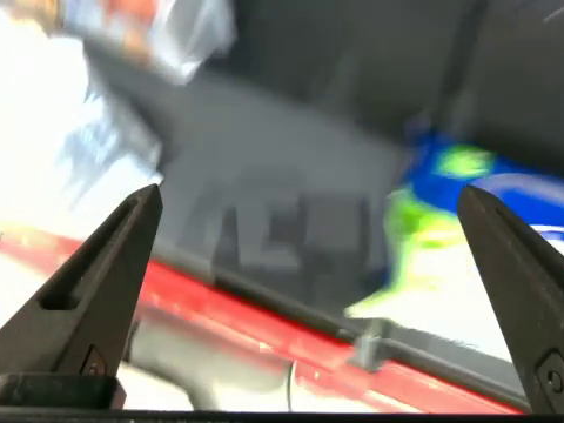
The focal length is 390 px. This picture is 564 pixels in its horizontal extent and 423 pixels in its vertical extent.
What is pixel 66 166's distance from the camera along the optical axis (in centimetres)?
17.1

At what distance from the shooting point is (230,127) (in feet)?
0.904

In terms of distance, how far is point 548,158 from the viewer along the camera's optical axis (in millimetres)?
282

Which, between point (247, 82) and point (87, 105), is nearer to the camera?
point (87, 105)

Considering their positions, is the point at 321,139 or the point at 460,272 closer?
the point at 460,272

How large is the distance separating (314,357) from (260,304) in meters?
0.047

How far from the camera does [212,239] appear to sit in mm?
248

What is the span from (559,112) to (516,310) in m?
0.271

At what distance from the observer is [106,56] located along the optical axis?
29.1 cm

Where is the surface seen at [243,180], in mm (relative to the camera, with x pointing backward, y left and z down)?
(-263, 25, -21)

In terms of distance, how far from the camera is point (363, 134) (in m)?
0.278

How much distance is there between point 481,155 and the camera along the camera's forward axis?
0.754 feet

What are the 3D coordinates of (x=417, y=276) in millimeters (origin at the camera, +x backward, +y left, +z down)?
(-204, -71, 34)

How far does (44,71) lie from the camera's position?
160mm

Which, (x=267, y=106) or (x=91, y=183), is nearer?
(x=91, y=183)

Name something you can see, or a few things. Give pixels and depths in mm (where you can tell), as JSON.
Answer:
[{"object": "white pack", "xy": [55, 119], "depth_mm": 156}, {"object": "wipes pack", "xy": [537, 223]}]

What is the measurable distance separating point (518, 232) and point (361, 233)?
0.155 meters

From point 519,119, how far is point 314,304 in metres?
0.208
